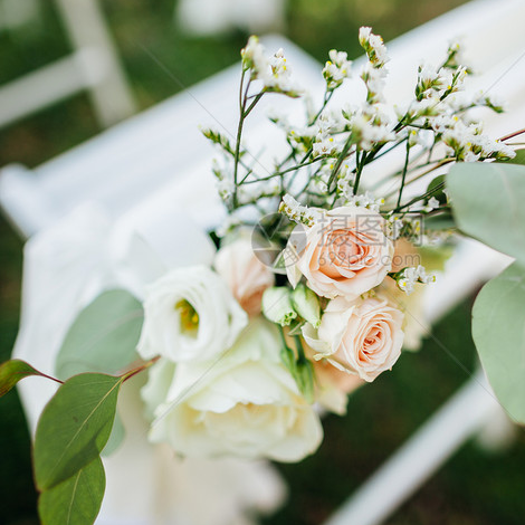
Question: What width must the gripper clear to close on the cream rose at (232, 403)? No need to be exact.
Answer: 6cm

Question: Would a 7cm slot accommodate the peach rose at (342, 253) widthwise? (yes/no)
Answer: yes

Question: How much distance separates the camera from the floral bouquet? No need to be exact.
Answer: 27cm

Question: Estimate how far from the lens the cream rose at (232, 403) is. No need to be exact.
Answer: 29cm

